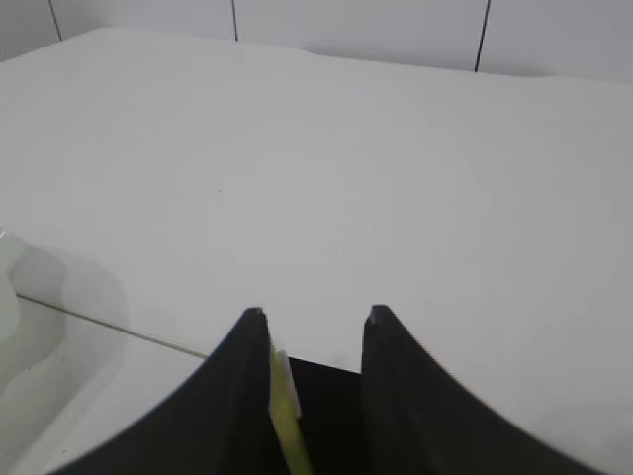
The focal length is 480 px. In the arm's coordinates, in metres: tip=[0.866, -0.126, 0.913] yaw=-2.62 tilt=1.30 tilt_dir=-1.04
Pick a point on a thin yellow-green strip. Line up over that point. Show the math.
Thin yellow-green strip: pixel (287, 406)
Spot straight below the gripper: (312, 463)
Gap right in the picture ≈ -0.008 m
Gap up in the picture ≈ 0.010 m
Picture right, in the arm's axes = (cos(yaw), sin(yaw)) = (cos(-2.62), sin(-2.62)) = (-0.867, -0.498)
Picture up, in the arm's axes = (-sin(yaw), cos(yaw)) = (0.498, -0.867)
Move = gap right × picture right + gap up × picture up = -0.008 × (-0.867, -0.498) + 0.010 × (0.498, -0.867) = (0.012, -0.005) m
New position = tip + move = (0.866, -0.126) + (0.012, -0.005) = (0.878, -0.131) m
Length of the move = √(0.012² + (-0.005)²) = 0.013 m
Lined up to begin with (within 0.02 m)? 0.013 < 0.02, so yes
